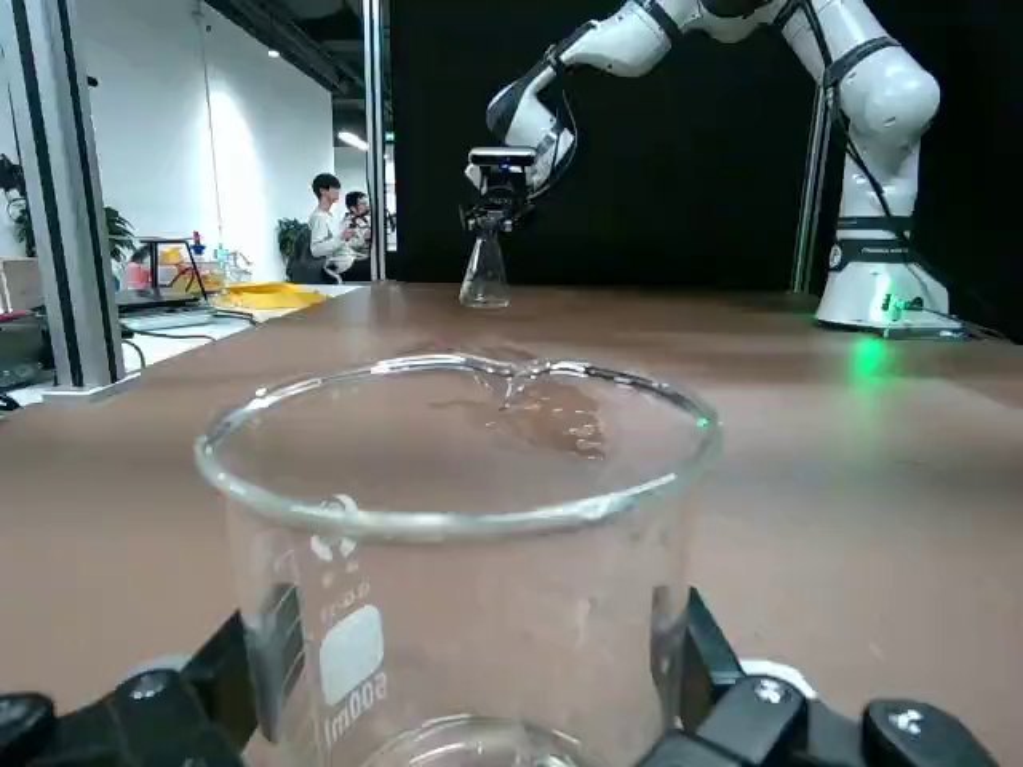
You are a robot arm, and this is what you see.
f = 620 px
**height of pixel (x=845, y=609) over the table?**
It's 0.0 in up.

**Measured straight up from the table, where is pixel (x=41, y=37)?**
It's 11.2 in up.

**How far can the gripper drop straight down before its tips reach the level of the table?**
The drop is 2.5 in.

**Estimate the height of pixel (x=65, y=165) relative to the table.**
It's 7.7 in up.

